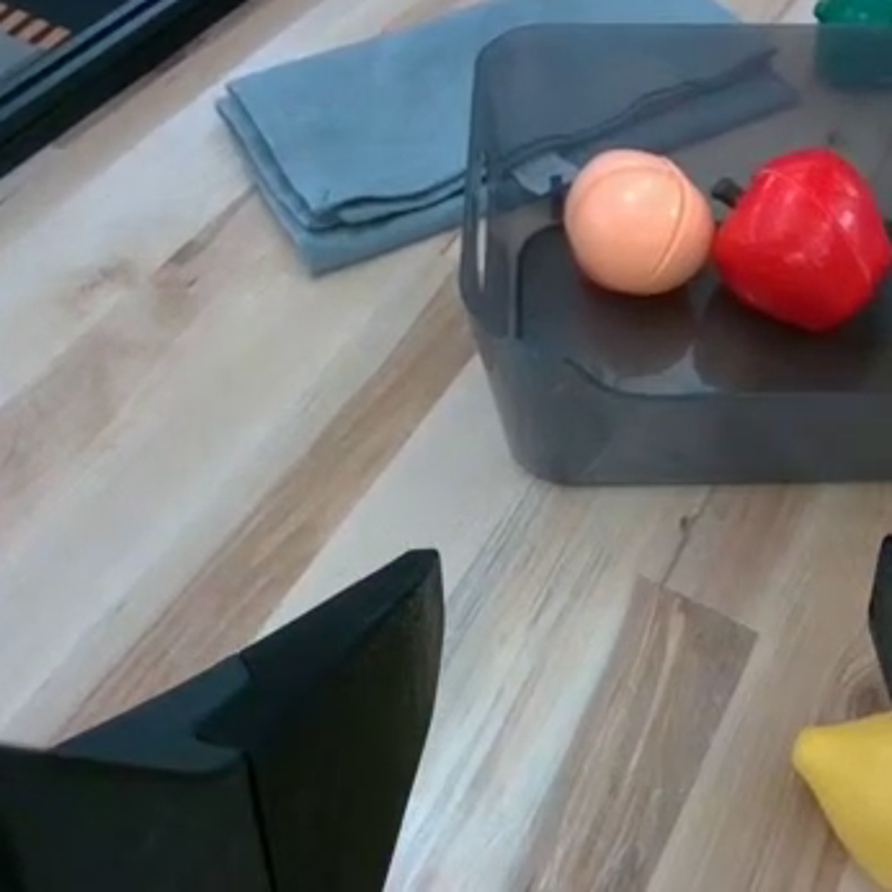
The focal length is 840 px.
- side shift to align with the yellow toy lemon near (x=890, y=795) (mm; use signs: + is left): -63
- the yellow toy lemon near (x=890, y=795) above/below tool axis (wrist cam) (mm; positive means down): 90
